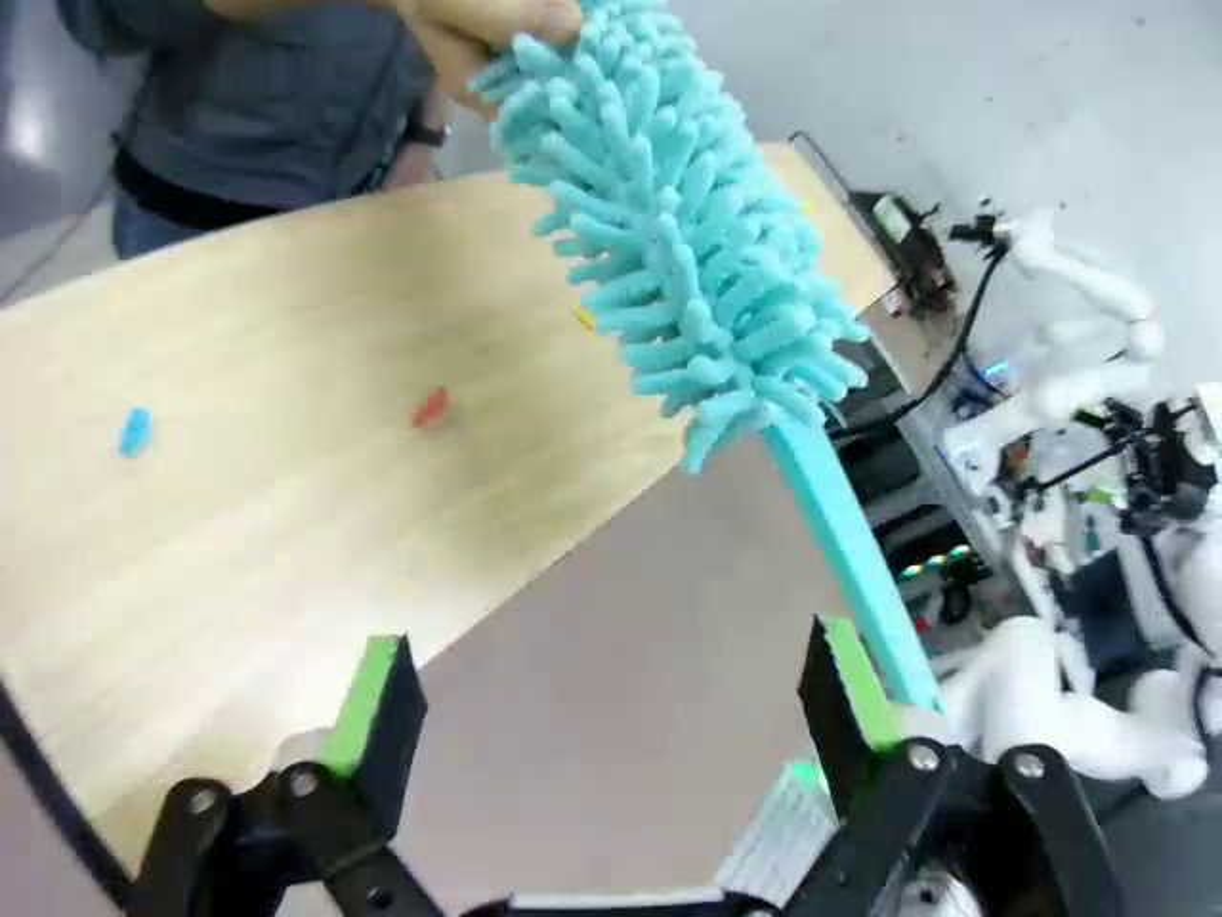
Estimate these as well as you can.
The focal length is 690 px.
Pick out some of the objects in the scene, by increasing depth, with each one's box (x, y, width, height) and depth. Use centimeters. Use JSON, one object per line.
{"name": "blue plastic piece", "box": [118, 407, 33, 51], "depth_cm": 19.8}
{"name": "red plastic piece", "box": [411, 386, 38, 42], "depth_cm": 28.0}

